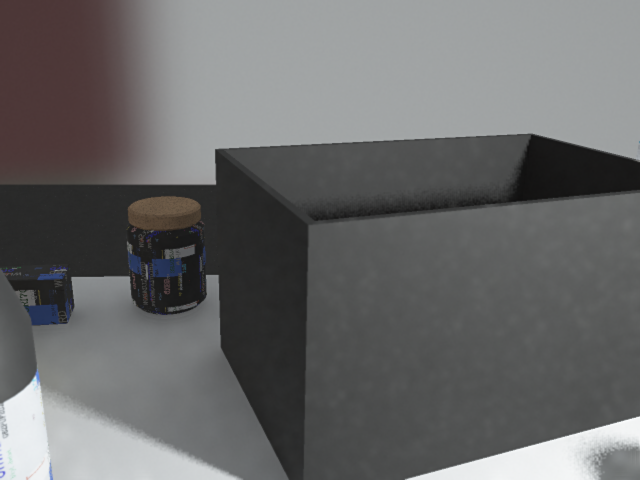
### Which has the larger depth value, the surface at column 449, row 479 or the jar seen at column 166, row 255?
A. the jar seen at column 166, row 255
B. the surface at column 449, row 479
A

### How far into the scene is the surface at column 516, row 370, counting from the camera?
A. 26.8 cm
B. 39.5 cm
B

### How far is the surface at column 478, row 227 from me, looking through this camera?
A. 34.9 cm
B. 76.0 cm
A

